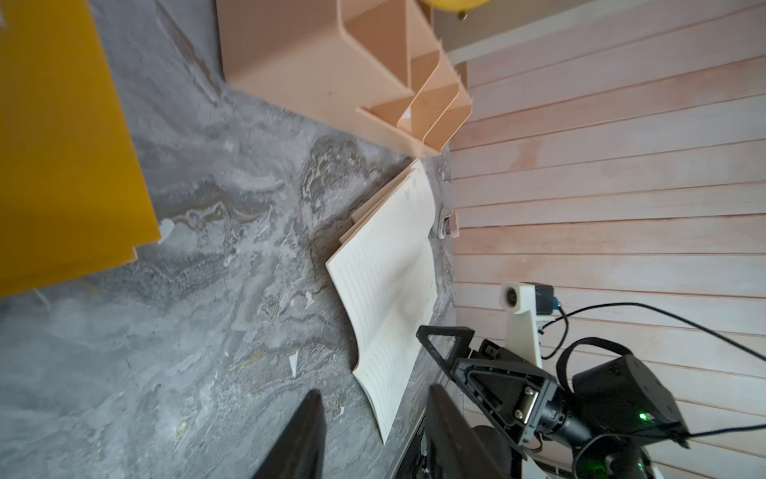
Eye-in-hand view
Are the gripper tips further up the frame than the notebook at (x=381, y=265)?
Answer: No.
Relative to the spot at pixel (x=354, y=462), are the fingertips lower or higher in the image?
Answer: Higher.
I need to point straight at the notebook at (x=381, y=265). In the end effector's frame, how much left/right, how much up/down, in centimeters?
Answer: 0.6 cm right / 6.7 cm down.
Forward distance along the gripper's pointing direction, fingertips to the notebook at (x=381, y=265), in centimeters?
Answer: 19.7 cm.
